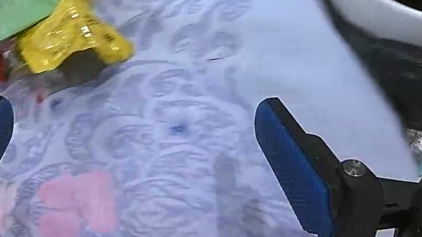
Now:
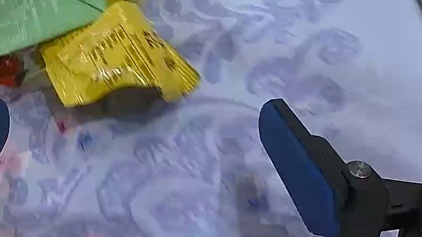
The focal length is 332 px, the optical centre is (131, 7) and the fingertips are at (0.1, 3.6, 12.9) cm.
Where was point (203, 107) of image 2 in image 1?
[137, 68]
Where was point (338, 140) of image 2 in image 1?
[237, 75]
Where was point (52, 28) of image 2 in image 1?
[24, 22]
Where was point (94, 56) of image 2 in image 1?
[54, 37]
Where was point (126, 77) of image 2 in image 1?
[76, 45]
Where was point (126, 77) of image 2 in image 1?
[75, 45]
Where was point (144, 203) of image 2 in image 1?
[98, 140]
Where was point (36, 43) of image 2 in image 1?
[14, 34]
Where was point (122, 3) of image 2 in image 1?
out of view
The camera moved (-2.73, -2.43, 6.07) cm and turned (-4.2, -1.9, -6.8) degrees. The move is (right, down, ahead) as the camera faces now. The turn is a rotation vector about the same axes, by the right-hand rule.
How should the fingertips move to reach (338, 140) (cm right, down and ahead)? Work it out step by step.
Same point in image 1: (237, 75)
Lens distortion: too large to triangulate
Estimated depth ≈ 10.9 cm
Right of the camera ≈ 8.5 cm
Down from the camera ≈ 5.5 cm
Offset = (right, down, depth) - fingertips = (8.5, 5.5, 10.9) - (0.1, 3.6, 12.9) = (8.4, 1.9, -2.0) cm
If I closed now, would that point be between the fingertips? no
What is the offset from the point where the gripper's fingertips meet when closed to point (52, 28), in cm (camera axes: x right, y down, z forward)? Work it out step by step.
Same point in image 1: (24, 22)
Lens distortion: small
Corrected for the turn = (24, 22) rotated by (4.2, 1.9, 6.8) degrees = (36, -14)
Shift in y = -14 - 28 = -42 px
Pixels from centre = -14 - 7 = -21 px
Depth = (focal length * move down - pixels from centre * move ahead) / shift = (332 * (-2.43) - (-21) * 6.07) / (-42) = (-806.76 - (-127.47)) / (-42) = -679.29 / (-42) = 16.2 cm
Right of the camera = (x - centre x) * depth / focal length = (52 - 131) * 16.2 / 332 = -3.9 cm
Down from the camera = (y - centre y) * depth / focal length = (28 - 7) * 16.2 / 332 = 1.0 cm
Offset = (right, down, depth) - fingertips = (-3.9, 1.0, 16.2) - (0.1, 3.6, 12.9) = (-4.0, -2.6, 3.3) cm
If I closed now, would that point be between the fingertips? no
